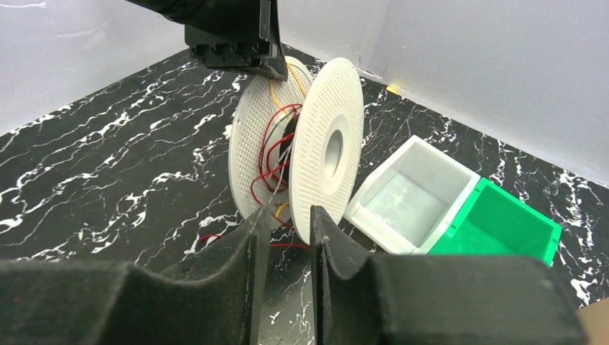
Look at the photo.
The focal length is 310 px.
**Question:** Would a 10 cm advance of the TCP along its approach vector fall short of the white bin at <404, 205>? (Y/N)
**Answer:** Y.

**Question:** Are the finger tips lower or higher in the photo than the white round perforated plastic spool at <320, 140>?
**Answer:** Lower.

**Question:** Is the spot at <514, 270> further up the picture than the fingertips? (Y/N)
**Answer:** N.

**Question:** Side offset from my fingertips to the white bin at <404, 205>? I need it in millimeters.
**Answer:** 173 mm to the right.

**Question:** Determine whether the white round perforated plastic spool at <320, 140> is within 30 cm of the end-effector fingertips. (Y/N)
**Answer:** Y.

